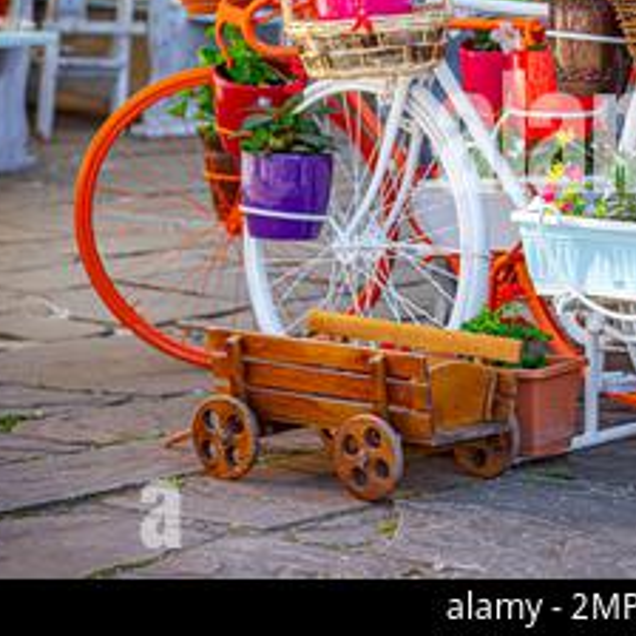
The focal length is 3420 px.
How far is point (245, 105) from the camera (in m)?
7.969
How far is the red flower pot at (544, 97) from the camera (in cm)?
766.5
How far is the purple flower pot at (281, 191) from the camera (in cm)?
777.8
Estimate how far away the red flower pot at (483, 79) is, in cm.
796.9
